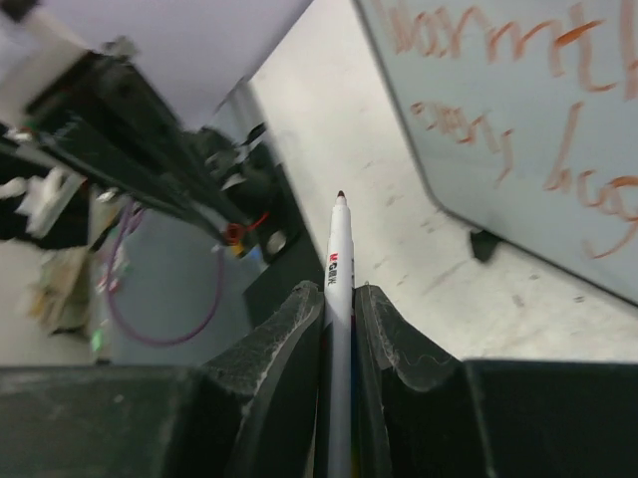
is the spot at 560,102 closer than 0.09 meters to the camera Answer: nope
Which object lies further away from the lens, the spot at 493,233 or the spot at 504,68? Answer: the spot at 493,233
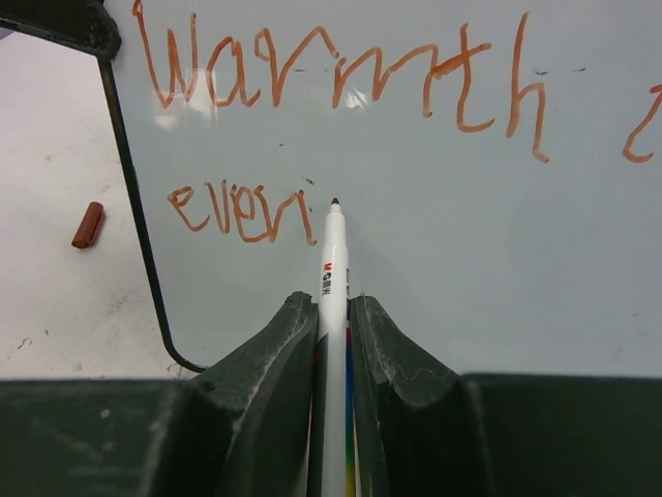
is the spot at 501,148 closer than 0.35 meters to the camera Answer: yep
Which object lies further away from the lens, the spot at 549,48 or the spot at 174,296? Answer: the spot at 174,296
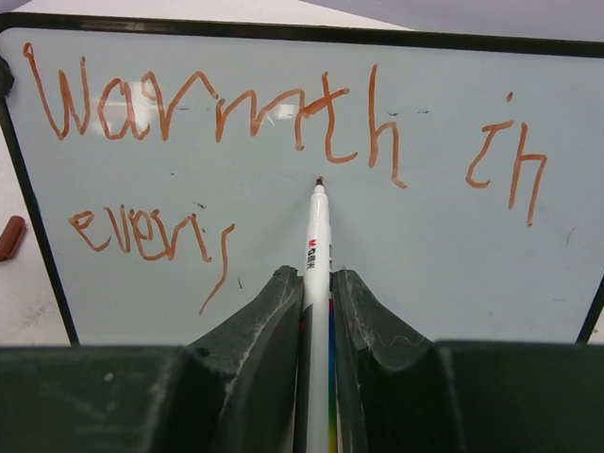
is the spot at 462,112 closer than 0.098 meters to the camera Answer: nope
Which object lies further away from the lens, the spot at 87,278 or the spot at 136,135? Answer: the spot at 87,278
